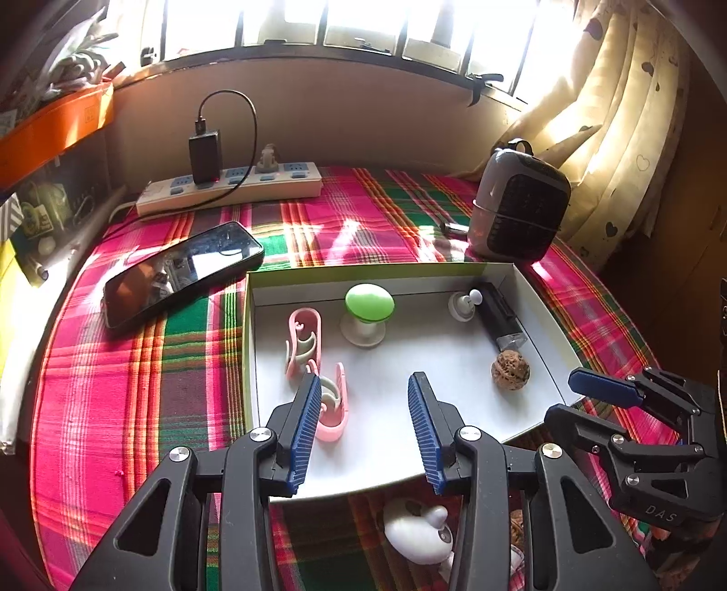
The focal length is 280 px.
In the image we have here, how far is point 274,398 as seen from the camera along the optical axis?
161 millimetres

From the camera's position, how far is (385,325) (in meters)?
0.21

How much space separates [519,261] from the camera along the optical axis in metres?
0.30

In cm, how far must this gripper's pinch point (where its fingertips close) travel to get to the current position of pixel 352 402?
4.7

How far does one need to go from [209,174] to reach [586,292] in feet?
1.81

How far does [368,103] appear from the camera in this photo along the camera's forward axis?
0.39 meters

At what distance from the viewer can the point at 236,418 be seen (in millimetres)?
150

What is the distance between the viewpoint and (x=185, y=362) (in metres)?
0.17

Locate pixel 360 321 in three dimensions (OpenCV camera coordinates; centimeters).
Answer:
(-0.2, 0.8, 19.3)

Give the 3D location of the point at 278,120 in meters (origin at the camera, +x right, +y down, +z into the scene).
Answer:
(-0.143, -0.317, 0.379)

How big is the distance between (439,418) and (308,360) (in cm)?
10.3

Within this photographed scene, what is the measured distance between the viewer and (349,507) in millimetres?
127

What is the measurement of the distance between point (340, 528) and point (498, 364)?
6.01 inches

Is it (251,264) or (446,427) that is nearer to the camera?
(446,427)

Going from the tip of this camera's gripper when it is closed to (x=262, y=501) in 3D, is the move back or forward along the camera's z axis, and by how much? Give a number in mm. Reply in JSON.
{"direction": "back", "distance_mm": 75}

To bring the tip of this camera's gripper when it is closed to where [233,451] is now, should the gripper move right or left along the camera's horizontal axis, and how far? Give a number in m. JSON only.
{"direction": "left", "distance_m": 0.038}

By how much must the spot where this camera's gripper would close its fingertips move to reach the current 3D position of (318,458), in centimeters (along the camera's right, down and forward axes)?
(-2.5, 5.0, 1.1)

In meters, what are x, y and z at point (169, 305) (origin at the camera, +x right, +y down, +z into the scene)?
(-0.159, -0.003, 0.190)

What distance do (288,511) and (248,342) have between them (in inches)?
4.08

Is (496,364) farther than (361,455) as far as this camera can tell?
Yes

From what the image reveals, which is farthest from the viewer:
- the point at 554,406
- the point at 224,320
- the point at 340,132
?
the point at 340,132

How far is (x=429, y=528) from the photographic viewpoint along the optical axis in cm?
10.2

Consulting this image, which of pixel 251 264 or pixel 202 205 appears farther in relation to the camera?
pixel 202 205

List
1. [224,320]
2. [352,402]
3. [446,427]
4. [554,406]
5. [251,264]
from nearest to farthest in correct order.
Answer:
[446,427]
[554,406]
[352,402]
[224,320]
[251,264]

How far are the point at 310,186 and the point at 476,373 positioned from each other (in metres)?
0.29

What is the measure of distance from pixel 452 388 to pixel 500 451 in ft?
0.40

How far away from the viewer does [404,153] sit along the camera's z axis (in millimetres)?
476
